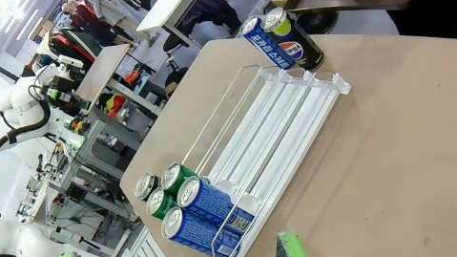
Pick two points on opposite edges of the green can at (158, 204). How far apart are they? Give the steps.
Real size ≈ 4.9 cm
Edge pixels: (149, 214), (169, 194)
Apparent size = √((169 - 149)² + (214 - 194)²) = 28 px
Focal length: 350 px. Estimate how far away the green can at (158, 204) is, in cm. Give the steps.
Depth = focal length · real size / apparent size = 350 · 4.9 / 28 = 61.3 cm
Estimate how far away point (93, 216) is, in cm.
353.9
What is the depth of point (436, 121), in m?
0.406
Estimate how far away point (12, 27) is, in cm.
416.7
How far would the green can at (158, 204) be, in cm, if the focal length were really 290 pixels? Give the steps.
Depth = focal length · real size / apparent size = 290 · 4.9 / 28 = 50.8 cm
